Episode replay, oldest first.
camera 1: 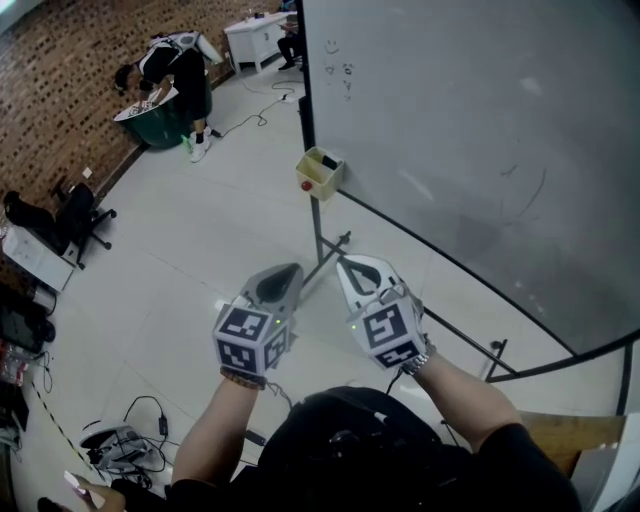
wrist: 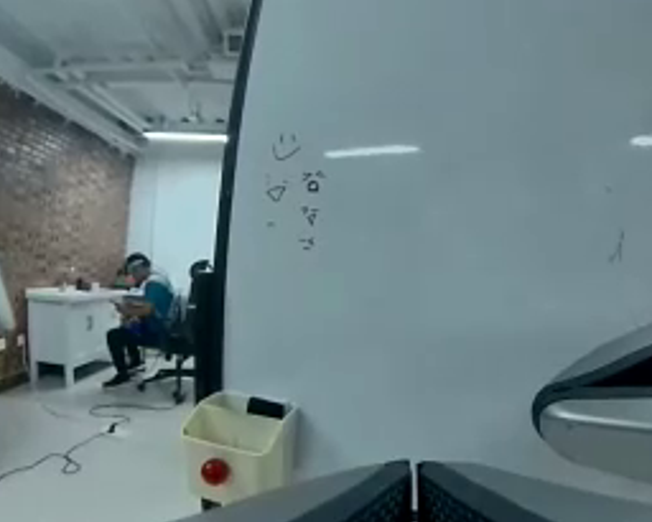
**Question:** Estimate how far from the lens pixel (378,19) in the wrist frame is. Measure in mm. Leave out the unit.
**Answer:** 503

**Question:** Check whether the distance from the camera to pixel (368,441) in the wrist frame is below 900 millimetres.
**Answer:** Yes.

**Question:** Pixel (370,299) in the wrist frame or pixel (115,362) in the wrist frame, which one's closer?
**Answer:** pixel (370,299) in the wrist frame

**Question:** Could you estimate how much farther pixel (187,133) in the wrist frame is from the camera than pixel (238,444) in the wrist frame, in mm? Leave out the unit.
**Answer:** 3882

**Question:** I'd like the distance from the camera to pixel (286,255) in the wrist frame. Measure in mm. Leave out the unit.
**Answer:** 526

